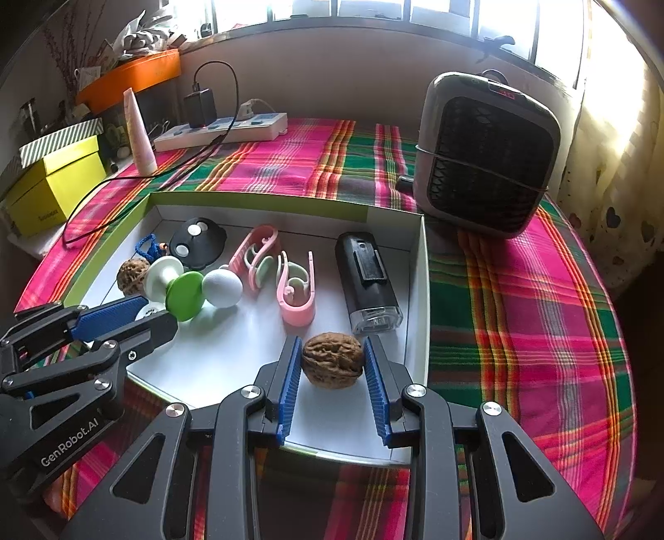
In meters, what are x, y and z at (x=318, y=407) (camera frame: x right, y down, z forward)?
(-0.006, 0.066, 0.119)

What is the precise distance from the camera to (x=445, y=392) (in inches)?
4.80

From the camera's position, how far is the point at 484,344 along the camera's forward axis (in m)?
0.139

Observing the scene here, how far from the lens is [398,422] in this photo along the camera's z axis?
6.9 centimetres

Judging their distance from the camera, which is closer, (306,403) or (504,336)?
(306,403)

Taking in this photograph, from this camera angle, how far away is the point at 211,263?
17.1 centimetres

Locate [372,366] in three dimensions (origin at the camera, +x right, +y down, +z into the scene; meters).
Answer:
(0.017, 0.035, 0.097)

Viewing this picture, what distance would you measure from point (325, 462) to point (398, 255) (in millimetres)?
144

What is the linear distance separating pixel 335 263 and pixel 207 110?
0.387 m

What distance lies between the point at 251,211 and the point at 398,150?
0.239 meters

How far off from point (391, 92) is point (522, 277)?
1.408 ft

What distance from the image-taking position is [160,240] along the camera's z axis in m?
0.197

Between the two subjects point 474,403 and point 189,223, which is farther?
point 189,223

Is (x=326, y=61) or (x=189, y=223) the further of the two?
(x=326, y=61)

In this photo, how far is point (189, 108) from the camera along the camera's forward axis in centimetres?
31.6

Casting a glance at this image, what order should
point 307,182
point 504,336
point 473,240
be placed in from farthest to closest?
point 307,182, point 473,240, point 504,336

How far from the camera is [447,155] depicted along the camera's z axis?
0.161m

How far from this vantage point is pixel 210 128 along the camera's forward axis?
33.2 centimetres

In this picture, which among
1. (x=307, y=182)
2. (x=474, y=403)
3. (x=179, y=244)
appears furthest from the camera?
(x=307, y=182)

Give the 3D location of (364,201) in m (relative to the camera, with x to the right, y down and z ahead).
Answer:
(0.033, -0.072, 0.229)

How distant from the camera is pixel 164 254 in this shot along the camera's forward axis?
0.170 m

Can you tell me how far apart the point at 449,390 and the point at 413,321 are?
4.6 centimetres

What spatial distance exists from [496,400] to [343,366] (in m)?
0.099
